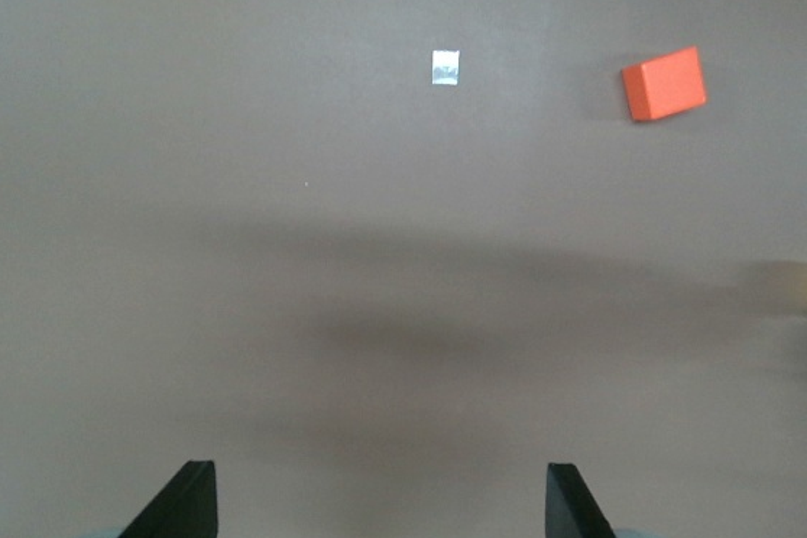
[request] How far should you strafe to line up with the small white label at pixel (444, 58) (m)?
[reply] right 0.034 m
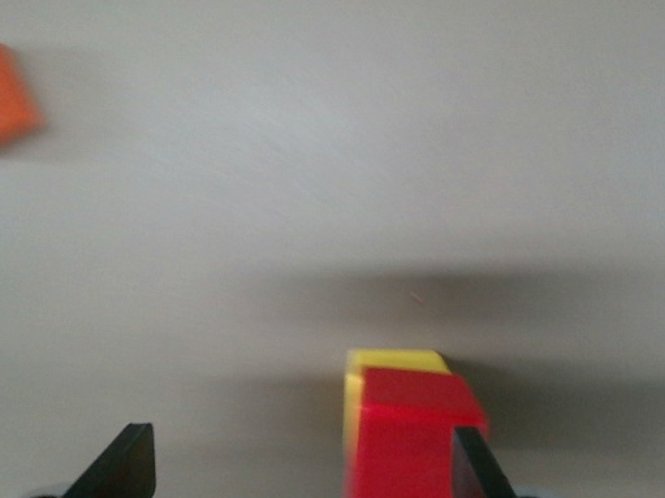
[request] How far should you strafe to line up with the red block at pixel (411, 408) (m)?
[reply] right 0.041 m
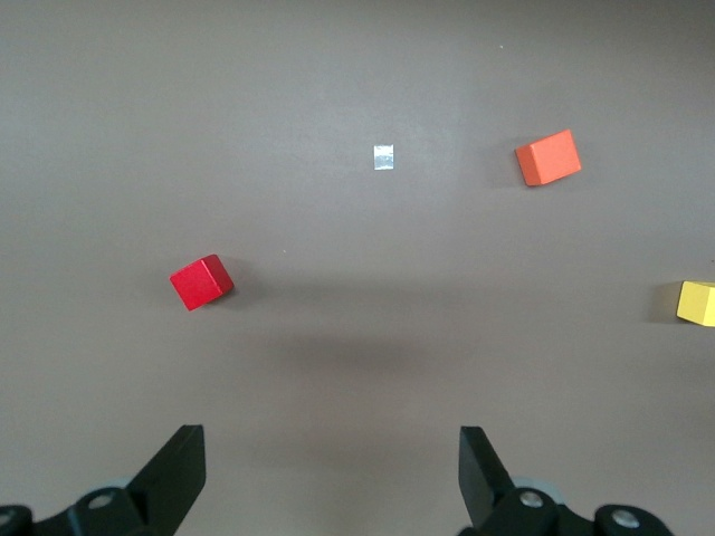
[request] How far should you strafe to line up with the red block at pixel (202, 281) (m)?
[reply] left 0.177 m
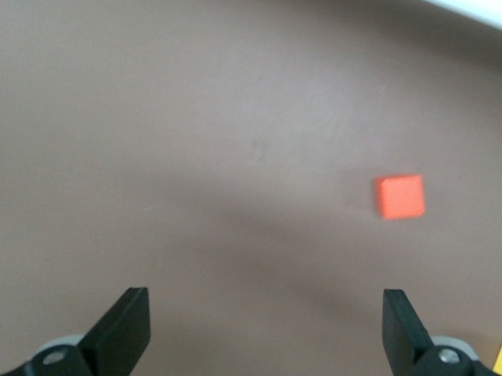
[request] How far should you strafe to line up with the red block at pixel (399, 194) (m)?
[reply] right 0.147 m
